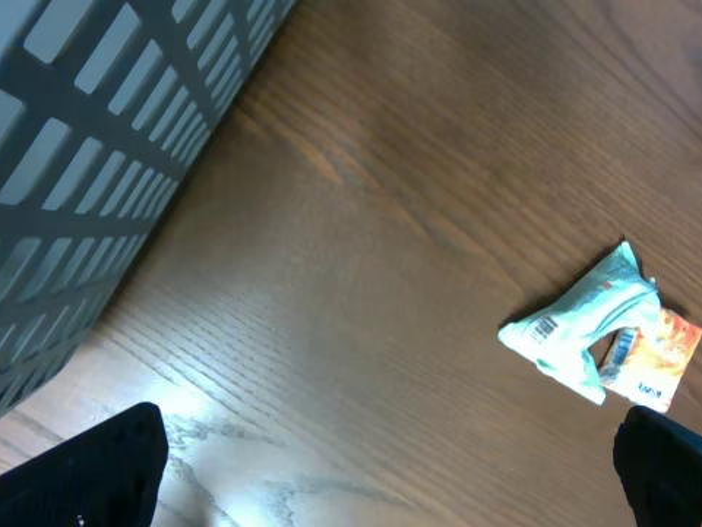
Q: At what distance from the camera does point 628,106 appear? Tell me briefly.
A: The depth of point 628,106 is 0.369 m.
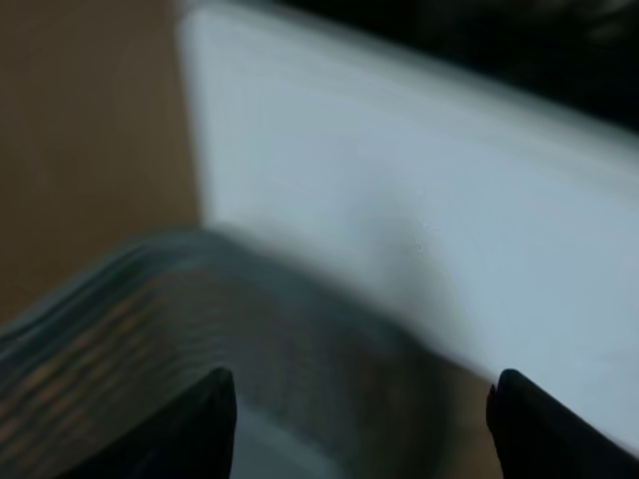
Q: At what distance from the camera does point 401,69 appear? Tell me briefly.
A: The depth of point 401,69 is 0.425 m.
